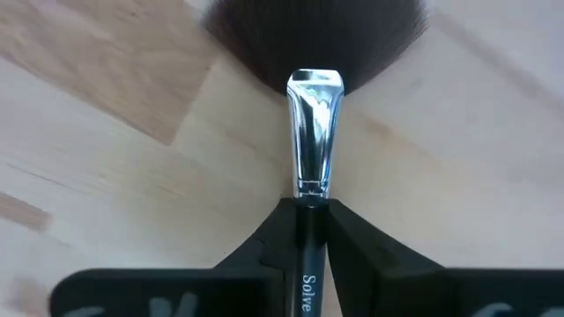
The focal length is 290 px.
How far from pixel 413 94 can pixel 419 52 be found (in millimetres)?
14

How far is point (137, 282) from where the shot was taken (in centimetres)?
3.6

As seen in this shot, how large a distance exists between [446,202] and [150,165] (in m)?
0.110

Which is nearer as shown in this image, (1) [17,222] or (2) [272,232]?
(2) [272,232]

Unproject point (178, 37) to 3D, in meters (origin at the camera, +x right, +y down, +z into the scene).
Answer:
(-0.033, -0.039, 0.090)

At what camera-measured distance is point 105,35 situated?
88 mm

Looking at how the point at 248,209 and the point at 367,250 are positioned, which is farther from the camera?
the point at 248,209

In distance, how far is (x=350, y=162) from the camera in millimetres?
103

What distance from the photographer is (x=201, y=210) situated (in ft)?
0.336

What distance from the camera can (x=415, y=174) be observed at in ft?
0.349

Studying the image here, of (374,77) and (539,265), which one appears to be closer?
(374,77)

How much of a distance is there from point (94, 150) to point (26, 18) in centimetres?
4.3

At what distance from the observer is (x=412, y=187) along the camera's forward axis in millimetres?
107

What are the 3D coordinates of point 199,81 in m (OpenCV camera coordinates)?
(-0.027, -0.026, 0.094)

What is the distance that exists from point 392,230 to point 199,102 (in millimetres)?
85

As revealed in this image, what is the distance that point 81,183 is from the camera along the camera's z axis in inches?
3.83

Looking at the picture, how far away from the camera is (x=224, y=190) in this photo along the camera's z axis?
0.102 m

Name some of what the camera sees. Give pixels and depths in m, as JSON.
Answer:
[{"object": "fan-headed makeup brush", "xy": [312, 132], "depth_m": 0.093}]
